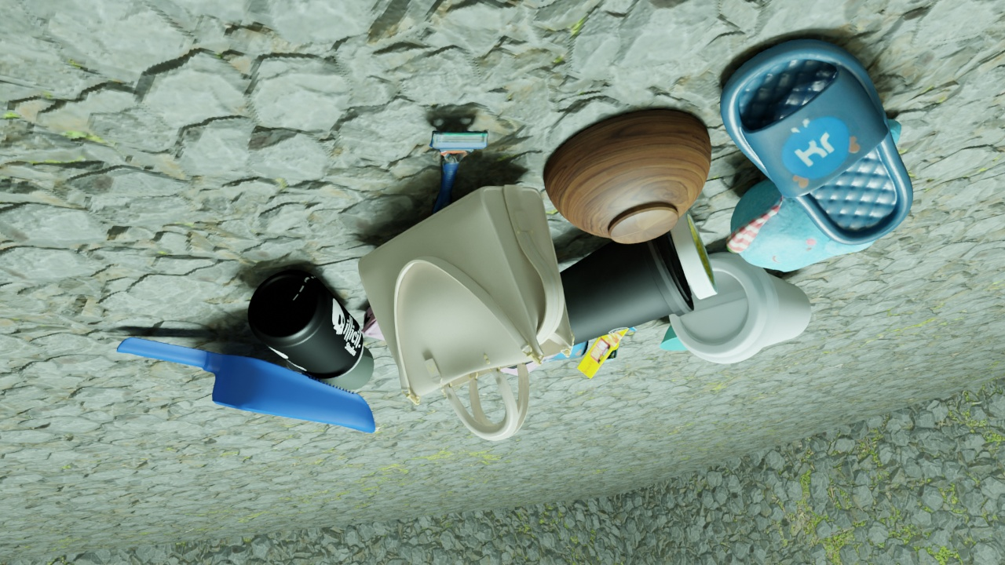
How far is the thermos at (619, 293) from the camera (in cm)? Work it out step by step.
Edges: (566, 307), (682, 265)
True span across the view ≈ 13.1 cm
Apparent span = √((682 − 566)² + (307 − 265)²) = 123 px
Focal length ≈ 720 px
Depth = focal length × true span ÷ apparent span = 720 × 13.1 ÷ 123 = 76.7 cm
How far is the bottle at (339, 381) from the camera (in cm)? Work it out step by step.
Edges: (287, 367), (370, 352)
True span across the view ≈ 10.4 cm
Apparent span = √((370 − 287)² + (367 − 352)²) = 84 px
Depth = focal length × true span ÷ apparent span = 720 × 10.4 ÷ 84 = 89.1 cm
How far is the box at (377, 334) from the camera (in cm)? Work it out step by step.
Edges: (364, 317), (567, 356)
True span across the view ≈ 24.5 cm
Apparent span = √((567 − 364)² + (356 − 317)²) = 207 px
Depth = focal length × true span ÷ apparent span = 720 × 24.5 ÷ 207 = 85.2 cm
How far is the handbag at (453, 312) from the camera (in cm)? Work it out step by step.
Edges: (432, 214), (516, 431)
True span across the view ≈ 20.5 cm
Apparent span = √((516 − 432)² + (431 − 214)²) = 233 px
Depth = focal length × true span ÷ apparent span = 720 × 20.5 ÷ 233 = 63.3 cm
